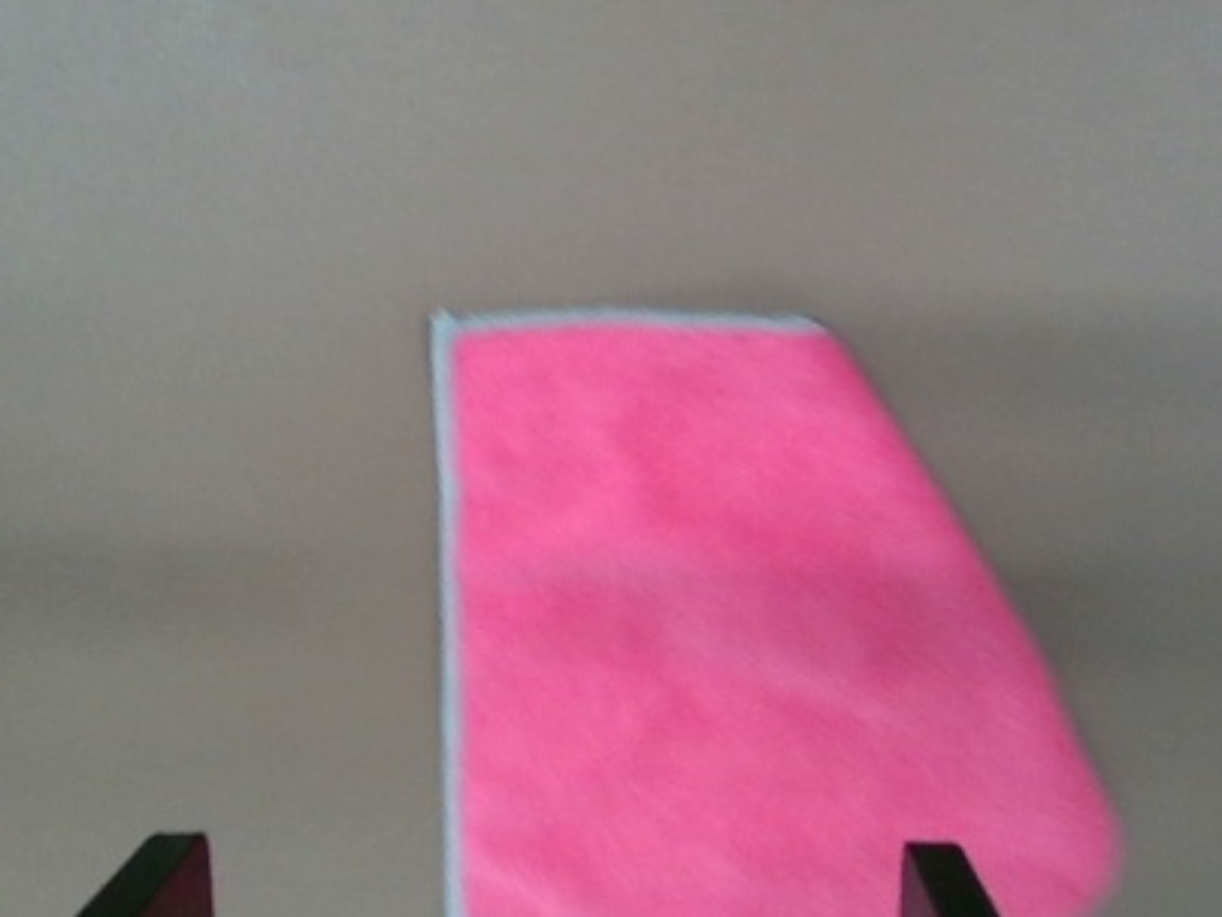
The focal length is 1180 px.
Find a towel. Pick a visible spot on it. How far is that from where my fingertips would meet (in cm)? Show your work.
Where the fingertips would meet: at (568, 867), depth ≈ 16.4 cm
Towel: at (715, 634), depth ≈ 39.2 cm
Forward = object depth - fingertip depth = 39.2 - 16.4 = 22.8 cm
Right of the fingertips ≈ 3.4 cm
Down from the fingertips ≈ 0.5 cm
Distance = sqrt(forward^2 + right^2 + down^2) = sqrt(22.8^2 + 3.4^2 + 0.5^2) = 23.1 cm
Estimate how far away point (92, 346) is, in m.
0.368
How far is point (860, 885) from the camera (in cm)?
41.6
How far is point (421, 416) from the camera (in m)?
0.375
